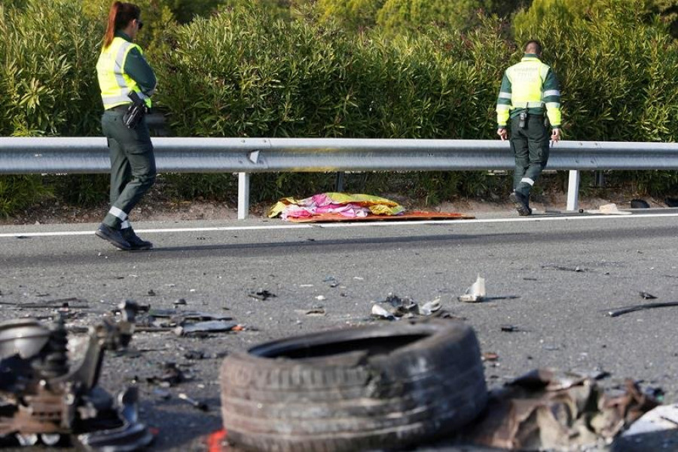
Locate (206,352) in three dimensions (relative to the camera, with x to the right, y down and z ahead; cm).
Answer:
(-59, 56, 468)

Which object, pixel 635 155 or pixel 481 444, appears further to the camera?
pixel 635 155

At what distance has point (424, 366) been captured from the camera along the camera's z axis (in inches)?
127

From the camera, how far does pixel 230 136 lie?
39.4 ft

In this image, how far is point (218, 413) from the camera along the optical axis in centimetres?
379

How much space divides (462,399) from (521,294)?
124 inches

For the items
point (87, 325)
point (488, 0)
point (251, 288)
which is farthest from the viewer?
point (488, 0)

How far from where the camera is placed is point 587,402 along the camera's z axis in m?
3.29

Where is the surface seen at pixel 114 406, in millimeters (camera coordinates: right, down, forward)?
(-707, 568, 3338)

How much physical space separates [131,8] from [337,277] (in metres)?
2.74

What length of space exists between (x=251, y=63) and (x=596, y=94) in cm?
527

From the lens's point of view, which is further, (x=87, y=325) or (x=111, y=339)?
(x=87, y=325)

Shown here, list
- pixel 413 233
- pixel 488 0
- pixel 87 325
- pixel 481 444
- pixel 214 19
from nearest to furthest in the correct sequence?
pixel 481 444
pixel 87 325
pixel 413 233
pixel 214 19
pixel 488 0

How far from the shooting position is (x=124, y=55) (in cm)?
788

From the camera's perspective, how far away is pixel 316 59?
12430 mm

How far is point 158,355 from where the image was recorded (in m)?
4.57

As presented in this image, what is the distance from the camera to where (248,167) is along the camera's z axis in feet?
35.8

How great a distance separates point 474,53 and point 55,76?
5.68m

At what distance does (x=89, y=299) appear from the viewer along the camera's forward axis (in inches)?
232

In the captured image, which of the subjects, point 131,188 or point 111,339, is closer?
point 111,339

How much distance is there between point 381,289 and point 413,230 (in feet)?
11.3

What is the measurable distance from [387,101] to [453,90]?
35.2 inches

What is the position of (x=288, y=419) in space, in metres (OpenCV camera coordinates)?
(-0.15, 0.58, 3.16)
